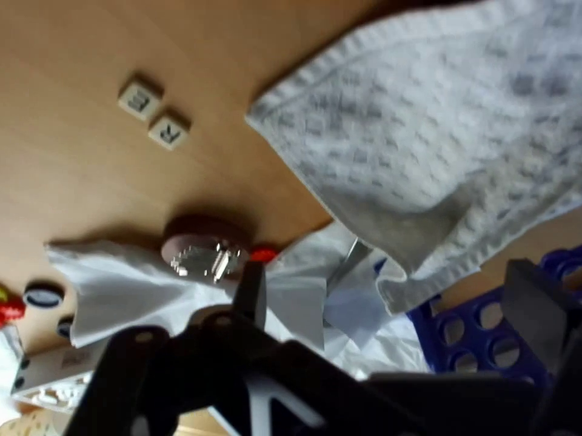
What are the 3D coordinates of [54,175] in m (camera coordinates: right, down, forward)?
(-0.153, -0.027, 0.294)

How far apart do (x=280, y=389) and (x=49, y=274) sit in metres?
0.345

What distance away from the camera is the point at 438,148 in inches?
11.61

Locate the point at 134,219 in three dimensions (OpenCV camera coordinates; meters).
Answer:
(-0.115, 0.001, 0.330)

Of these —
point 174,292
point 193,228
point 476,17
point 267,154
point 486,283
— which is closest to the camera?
point 476,17

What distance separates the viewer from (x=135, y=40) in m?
0.231

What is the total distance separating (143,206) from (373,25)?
0.651 feet

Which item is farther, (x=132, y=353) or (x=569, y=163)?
(x=569, y=163)

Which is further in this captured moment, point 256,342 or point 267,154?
point 267,154

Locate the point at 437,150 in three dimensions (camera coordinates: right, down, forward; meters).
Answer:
(0.099, -0.046, 0.297)

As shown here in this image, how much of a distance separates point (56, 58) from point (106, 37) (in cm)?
3.0

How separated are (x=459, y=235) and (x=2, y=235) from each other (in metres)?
0.338

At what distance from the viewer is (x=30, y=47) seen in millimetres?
231

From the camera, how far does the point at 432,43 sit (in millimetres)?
224

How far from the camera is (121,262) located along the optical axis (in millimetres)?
348

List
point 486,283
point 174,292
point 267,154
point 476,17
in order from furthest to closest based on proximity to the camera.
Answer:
point 486,283 → point 174,292 → point 267,154 → point 476,17

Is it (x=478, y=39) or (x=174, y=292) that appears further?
(x=174, y=292)

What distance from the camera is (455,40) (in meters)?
0.223

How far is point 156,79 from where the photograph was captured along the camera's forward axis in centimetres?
24.8

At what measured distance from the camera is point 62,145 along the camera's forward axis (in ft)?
0.908

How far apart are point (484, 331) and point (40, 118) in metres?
0.332

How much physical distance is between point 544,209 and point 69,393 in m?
0.482

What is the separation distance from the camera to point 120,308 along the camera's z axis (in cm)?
38.5
